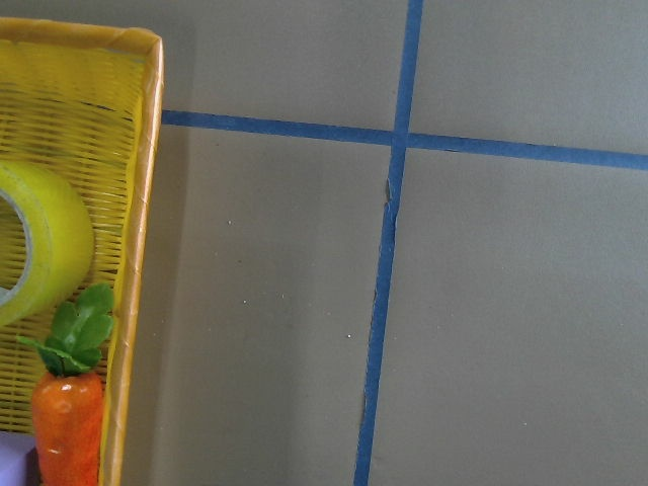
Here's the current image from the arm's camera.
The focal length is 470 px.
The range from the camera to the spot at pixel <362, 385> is 32.8 cm.
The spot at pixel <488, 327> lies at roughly 32.3 cm from the camera.
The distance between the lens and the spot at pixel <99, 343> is 30.6 cm.
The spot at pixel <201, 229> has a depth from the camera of 32.9 cm.
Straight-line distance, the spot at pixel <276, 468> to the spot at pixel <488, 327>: 17.9 cm.
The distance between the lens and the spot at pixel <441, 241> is 32.2 cm.
